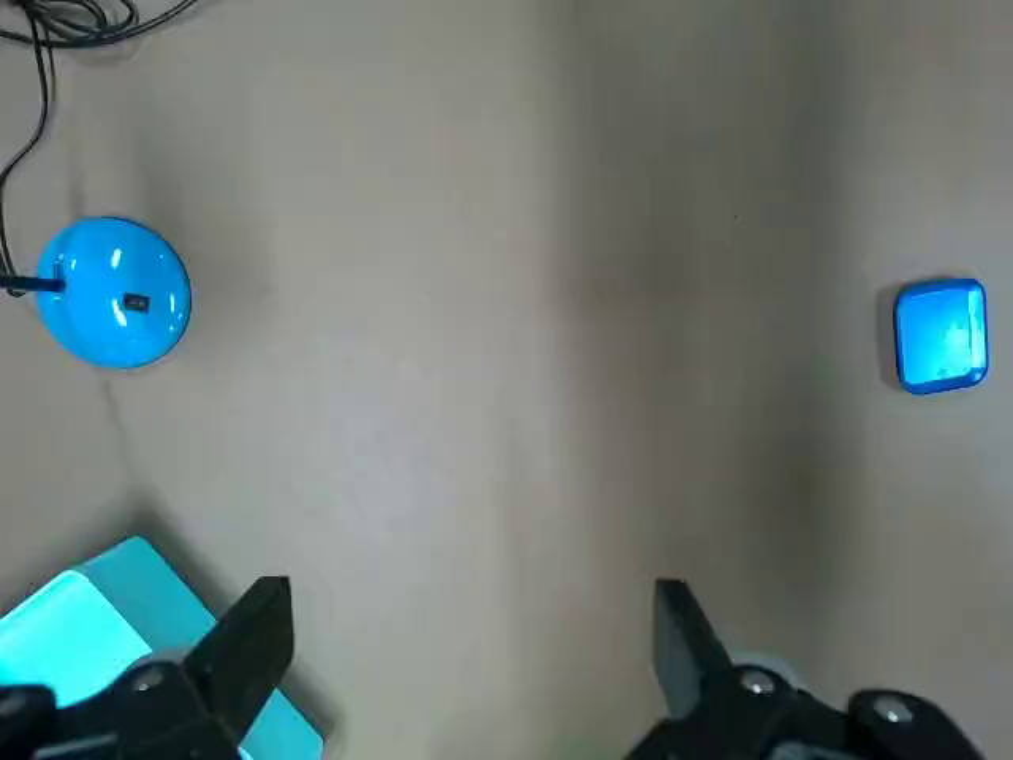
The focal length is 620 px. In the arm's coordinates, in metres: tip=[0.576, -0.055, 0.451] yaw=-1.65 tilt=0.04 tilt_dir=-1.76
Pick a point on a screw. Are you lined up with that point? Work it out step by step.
Screw: at (891, 708)
Going straight down, the gripper lands at: (488, 379)
Gap right in the picture ≈ 0.062 m
Gap up in the picture ≈ 0.012 m (measured in the arm's xy plane; from this camera angle, the point appears below the landing spot)
Picture right, in the arm's axes = (cos(yaw), sin(yaw)) = (cos(-1.65), sin(-1.65)) = (-0.079, -0.997)
Picture up, in the arm's axes = (-sin(yaw), cos(yaw)) = (0.997, -0.079)
Move = gap right × picture right + gap up × picture up = 0.062 × (-0.079, -0.997) + 0.012 × (0.997, -0.079) = (0.007, -0.063) m
Target = tip + move = (0.576, -0.055) + (0.007, -0.063) = (0.583, -0.118) m
Distance to move = √(0.007² + (-0.063)²) = 0.063 m
Lined up (within 0.02 m)? 0.063 ≥ 0.02, so no
